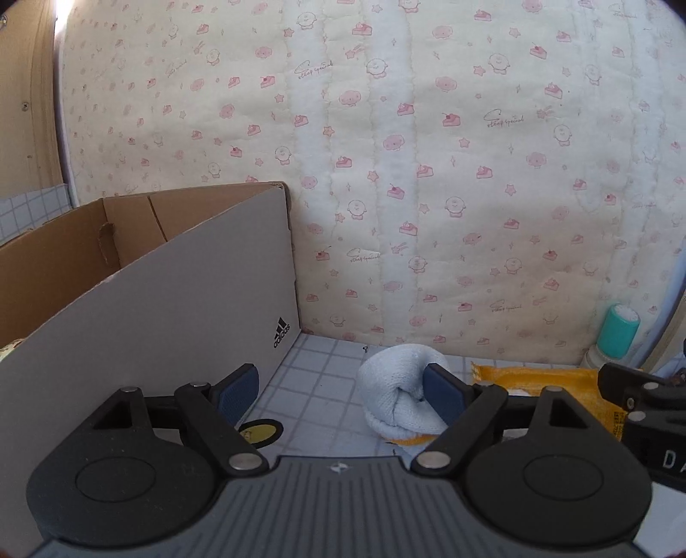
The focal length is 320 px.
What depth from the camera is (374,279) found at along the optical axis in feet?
0.689

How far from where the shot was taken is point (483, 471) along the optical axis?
0.049 meters

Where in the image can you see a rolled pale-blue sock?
(392, 397)

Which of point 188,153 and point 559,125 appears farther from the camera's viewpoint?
point 188,153

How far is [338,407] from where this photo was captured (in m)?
0.187

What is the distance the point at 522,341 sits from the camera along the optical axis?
0.202 metres

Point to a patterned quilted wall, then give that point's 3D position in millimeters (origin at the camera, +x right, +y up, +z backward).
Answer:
[429, 172], at (50, 65, -162)

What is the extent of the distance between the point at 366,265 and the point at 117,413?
166 millimetres

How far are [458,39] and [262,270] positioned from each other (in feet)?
0.560

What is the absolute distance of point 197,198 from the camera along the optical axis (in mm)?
208

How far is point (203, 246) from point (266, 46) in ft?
0.424

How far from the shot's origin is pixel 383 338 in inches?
9.26

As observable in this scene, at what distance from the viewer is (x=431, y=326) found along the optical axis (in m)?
0.219

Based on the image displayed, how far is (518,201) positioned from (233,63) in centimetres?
19.2

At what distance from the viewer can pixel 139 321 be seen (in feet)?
0.317

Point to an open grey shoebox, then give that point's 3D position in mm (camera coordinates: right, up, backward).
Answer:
(180,301), at (-64, -4, -118)

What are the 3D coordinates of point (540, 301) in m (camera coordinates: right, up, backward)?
(0.135, -0.008, -0.182)

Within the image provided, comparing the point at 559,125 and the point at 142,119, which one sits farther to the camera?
the point at 142,119

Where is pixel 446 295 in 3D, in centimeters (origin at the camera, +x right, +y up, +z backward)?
(7.2, -0.3, -20.3)

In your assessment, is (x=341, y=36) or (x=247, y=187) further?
(x=247, y=187)
